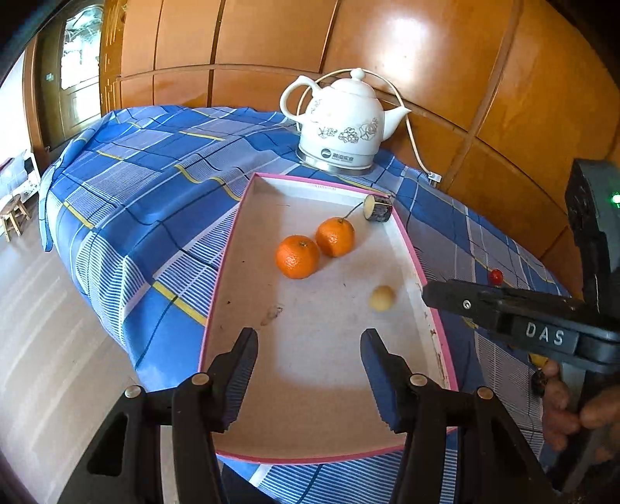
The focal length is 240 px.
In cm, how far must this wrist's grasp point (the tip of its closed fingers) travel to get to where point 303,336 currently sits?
5.7

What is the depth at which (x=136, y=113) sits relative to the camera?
47.3cm

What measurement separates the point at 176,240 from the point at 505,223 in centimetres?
69.3

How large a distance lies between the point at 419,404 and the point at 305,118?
16.99 inches

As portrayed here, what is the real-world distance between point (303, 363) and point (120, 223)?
254 mm

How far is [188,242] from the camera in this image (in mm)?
226

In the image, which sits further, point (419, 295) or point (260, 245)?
point (260, 245)

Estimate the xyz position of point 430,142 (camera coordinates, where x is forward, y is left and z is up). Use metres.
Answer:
(0.441, -0.283, 0.296)

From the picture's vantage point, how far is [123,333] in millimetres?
159

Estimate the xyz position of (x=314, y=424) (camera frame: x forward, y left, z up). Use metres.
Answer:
(0.140, -0.004, -0.106)

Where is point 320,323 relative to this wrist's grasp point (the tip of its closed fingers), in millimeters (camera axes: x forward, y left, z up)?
(65, -10, -9)

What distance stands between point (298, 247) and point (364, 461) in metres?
0.18

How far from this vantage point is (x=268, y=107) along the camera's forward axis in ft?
1.82

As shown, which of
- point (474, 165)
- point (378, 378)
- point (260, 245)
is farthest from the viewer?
point (474, 165)

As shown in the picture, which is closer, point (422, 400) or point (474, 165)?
point (422, 400)

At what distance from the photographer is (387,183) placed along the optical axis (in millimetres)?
413

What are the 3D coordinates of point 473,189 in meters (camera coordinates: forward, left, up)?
(0.454, -0.403, 0.197)

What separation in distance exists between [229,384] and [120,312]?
170mm

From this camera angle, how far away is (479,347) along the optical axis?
0.21 meters

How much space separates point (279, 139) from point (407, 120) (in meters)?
0.26

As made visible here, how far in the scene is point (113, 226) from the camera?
0.673 feet

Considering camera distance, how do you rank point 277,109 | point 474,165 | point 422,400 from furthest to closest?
point 277,109 > point 474,165 > point 422,400

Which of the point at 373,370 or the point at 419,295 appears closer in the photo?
the point at 373,370

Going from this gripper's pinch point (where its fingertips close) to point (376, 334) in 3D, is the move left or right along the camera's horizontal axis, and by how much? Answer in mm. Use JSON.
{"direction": "right", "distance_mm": 33}

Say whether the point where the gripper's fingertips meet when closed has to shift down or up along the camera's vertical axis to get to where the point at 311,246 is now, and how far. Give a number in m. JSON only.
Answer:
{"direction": "up", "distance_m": 0.055}

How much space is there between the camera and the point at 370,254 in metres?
0.26

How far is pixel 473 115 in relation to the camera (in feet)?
1.13
